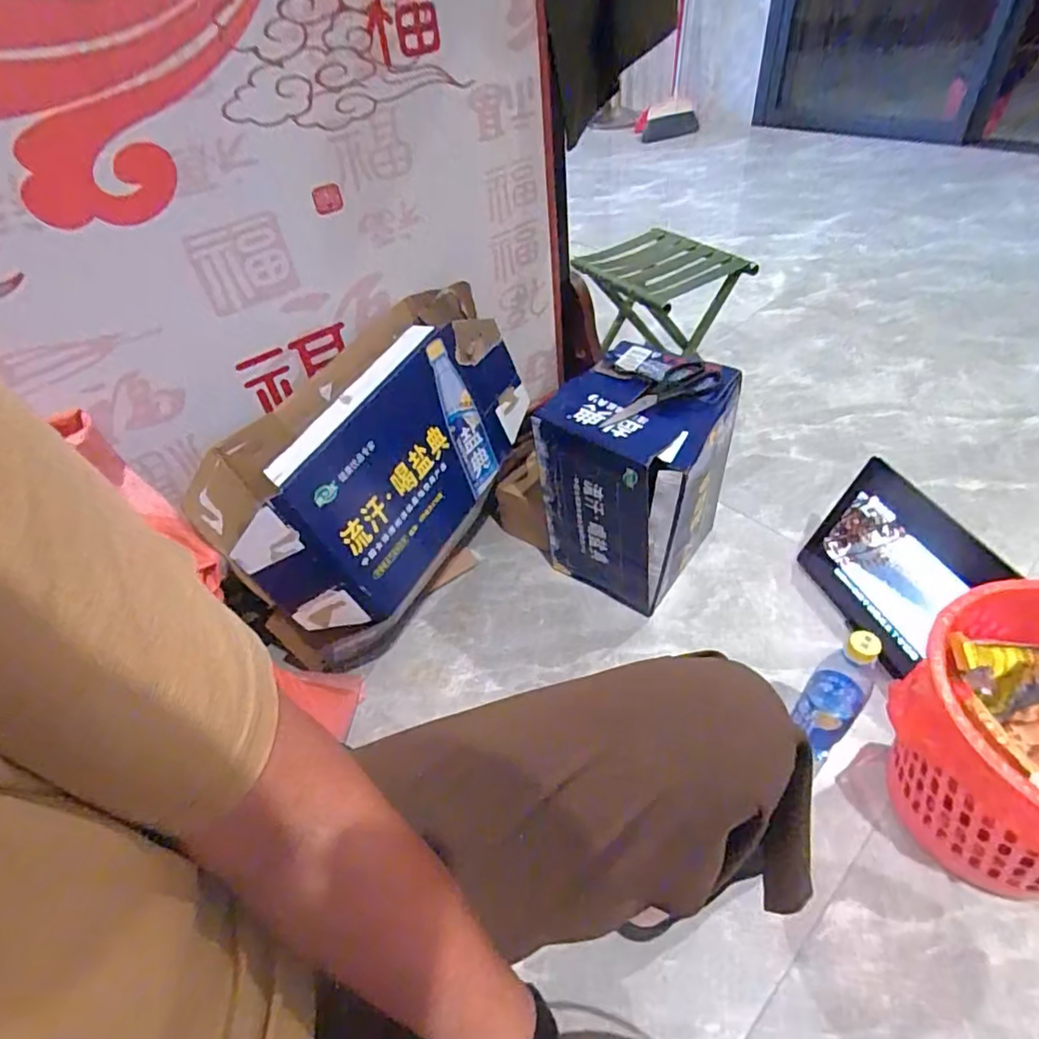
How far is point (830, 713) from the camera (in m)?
0.673
